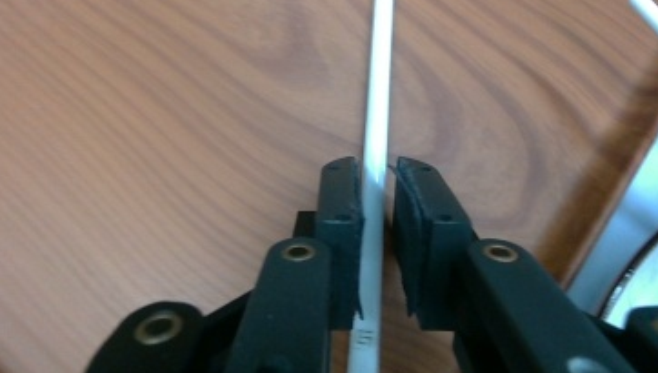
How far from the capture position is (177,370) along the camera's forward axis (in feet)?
0.167

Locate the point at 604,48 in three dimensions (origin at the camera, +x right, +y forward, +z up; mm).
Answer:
(94, 130, 47)

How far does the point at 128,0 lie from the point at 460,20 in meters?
0.109

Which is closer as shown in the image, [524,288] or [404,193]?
[524,288]

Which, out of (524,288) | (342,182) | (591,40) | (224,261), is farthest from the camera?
(591,40)

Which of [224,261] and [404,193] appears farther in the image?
[224,261]

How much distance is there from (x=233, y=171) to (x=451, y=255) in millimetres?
68

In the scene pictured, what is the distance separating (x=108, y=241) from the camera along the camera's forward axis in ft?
0.359

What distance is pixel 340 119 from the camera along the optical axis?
120 millimetres

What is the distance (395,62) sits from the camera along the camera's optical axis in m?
0.125

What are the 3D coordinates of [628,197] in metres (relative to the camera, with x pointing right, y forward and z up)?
(0.092, 0.118, -0.003)

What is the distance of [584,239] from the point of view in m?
0.112

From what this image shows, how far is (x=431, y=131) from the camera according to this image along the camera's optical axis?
120 millimetres

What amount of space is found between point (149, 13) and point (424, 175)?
102mm

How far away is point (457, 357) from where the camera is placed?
7.3cm

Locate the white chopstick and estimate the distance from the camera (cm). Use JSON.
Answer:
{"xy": [378, 68], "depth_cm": 12.2}

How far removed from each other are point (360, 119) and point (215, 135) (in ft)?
0.143

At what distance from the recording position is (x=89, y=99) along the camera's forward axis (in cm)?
11.9
